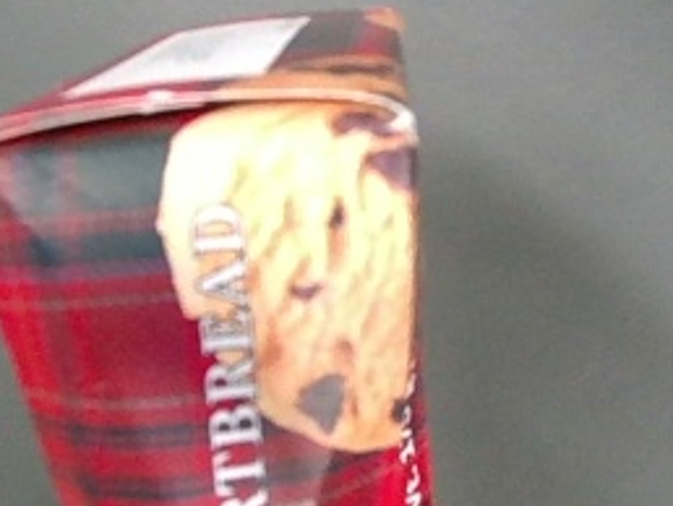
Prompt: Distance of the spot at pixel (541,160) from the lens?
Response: 10.4 inches

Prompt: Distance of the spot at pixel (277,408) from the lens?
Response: 3.2 inches

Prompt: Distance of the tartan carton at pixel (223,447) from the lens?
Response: 3.2 inches

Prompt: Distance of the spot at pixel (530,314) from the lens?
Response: 10.8 inches

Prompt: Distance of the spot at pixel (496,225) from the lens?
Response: 10.6 inches

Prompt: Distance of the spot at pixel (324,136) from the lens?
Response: 3.1 inches

